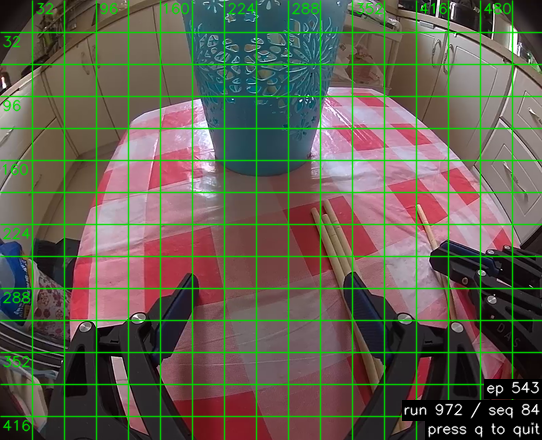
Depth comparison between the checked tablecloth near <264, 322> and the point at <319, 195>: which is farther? the point at <319, 195>
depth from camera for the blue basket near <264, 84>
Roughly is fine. 11 centimeters
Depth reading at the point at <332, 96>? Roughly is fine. 30 centimeters
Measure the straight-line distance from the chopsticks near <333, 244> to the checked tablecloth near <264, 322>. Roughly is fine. 7 centimeters
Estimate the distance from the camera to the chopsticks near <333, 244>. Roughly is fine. 14 centimeters
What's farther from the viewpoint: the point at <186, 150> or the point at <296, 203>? the point at <186, 150>
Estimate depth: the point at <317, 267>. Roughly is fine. 13 centimeters
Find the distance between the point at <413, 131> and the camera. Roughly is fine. 25 centimeters
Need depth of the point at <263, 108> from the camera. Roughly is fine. 12 centimeters
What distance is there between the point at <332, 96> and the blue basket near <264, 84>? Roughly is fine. 26 centimeters
